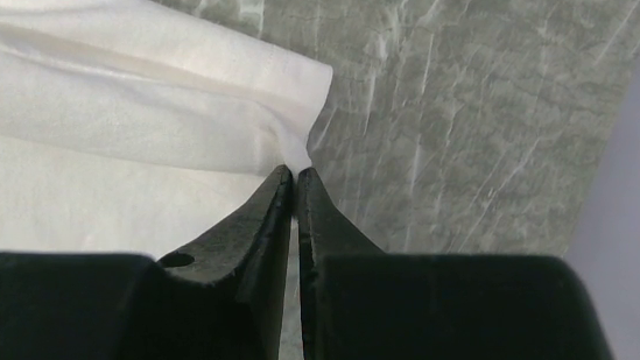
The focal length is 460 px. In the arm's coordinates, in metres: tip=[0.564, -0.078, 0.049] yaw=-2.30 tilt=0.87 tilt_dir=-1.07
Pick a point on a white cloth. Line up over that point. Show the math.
White cloth: at (104, 119)
Spot straight below the gripper: (275, 165)
Offset right in the image ~ -0.058 m
Offset up in the image ~ 0.018 m
Image right, in the arm's axes = (cos(yaw), sin(yaw)) = (cos(-2.30), sin(-2.30)) = (-0.666, -0.746)
Image up, in the arm's axes = (-sin(yaw), cos(yaw)) = (0.746, -0.666)
Move = offset right * image right + offset up * image up = -0.058 * (-0.666, -0.746) + 0.018 * (0.746, -0.666) = (0.052, 0.031) m
Goal = tip + move = (0.564, -0.078) + (0.052, 0.031) = (0.616, -0.047) m
Length of the move = sqrt(0.052**2 + 0.031**2) = 0.061 m
Already lined up (within 0.02 m)? 0.061 >= 0.02, so no
